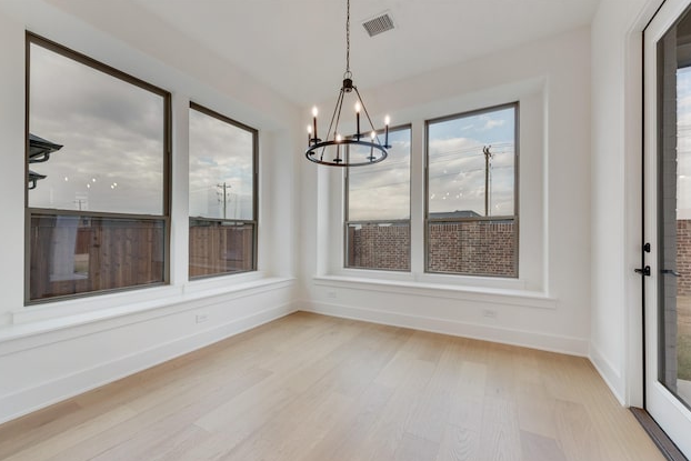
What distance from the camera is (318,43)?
10.3 feet

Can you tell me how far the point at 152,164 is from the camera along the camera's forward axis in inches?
125

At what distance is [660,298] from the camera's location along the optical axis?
1890mm

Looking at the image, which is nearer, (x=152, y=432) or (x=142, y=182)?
(x=152, y=432)

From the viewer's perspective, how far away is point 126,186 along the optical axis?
2930 mm

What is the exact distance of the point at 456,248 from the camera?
3.93 meters

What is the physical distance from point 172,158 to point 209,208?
80 cm

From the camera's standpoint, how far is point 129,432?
5.75 feet

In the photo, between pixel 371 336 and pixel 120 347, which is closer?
pixel 120 347

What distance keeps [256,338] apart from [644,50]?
14.1ft

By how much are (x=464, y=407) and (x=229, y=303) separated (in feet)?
8.88

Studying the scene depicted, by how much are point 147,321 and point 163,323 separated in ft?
0.54

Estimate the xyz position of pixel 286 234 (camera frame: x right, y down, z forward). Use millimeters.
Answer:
(-961, 74, 4570)

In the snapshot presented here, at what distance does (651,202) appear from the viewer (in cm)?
196

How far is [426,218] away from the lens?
13.5ft

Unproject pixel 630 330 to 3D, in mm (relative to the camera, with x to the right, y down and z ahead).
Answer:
(2026, 713, 2048)

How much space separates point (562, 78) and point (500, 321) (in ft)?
8.82

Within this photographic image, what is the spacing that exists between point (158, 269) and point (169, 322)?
0.71 metres

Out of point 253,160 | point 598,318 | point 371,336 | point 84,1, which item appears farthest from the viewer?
point 253,160

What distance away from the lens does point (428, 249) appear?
13.4 feet

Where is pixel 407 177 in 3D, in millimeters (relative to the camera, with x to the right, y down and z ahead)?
(927, -804, 4324)

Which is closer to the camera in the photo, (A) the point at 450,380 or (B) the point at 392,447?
(B) the point at 392,447

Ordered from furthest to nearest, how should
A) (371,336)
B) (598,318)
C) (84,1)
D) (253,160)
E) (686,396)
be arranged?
(253,160), (371,336), (598,318), (84,1), (686,396)
